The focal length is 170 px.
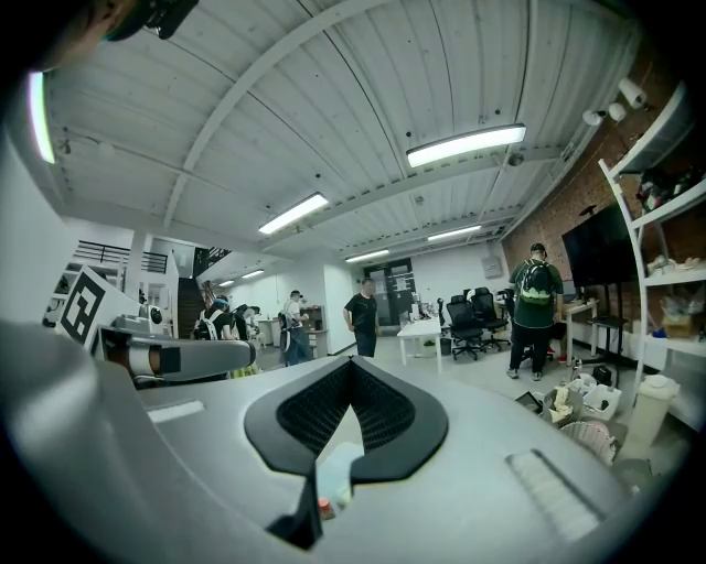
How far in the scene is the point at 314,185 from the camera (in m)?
2.032

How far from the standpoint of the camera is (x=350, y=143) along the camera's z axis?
1465 mm

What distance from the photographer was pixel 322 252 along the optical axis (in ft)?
13.792

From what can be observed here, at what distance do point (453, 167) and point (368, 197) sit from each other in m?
1.232

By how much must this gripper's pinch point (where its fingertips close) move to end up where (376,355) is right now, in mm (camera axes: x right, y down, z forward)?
(531, 1772, 3480)

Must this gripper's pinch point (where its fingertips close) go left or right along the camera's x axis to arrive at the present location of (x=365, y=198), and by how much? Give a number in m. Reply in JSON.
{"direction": "right", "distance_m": 0.178}

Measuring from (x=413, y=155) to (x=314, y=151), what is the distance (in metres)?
1.005

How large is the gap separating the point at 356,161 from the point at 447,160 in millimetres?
1173

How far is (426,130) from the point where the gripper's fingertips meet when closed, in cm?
207.6

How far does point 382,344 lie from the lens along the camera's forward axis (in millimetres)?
4483

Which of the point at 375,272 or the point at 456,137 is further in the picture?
the point at 375,272

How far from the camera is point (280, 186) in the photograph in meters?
1.924

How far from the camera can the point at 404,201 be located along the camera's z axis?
263.9 cm

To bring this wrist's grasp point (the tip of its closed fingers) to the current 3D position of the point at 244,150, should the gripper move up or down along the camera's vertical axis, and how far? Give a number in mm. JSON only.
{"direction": "up", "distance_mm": 1337}

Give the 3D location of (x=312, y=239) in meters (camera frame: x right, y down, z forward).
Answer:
(-0.954, -0.848, 3.747)

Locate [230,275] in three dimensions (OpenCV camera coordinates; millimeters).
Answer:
(-4409, -2, 5126)

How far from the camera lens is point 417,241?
4401mm

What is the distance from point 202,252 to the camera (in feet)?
18.999

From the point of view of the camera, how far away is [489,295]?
290.9 cm

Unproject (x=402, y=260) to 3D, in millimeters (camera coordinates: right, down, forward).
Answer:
(1619, -523, 5447)

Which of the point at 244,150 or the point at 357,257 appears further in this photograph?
the point at 357,257

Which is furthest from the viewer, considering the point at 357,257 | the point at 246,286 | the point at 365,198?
the point at 246,286

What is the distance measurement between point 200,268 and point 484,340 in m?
9.819

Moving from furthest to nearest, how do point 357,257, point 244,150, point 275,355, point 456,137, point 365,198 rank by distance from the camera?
point 357,257 > point 275,355 > point 365,198 > point 244,150 > point 456,137

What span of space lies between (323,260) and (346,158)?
9.117 ft

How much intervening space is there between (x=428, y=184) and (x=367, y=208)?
44.74 inches

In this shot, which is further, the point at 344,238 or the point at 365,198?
the point at 344,238
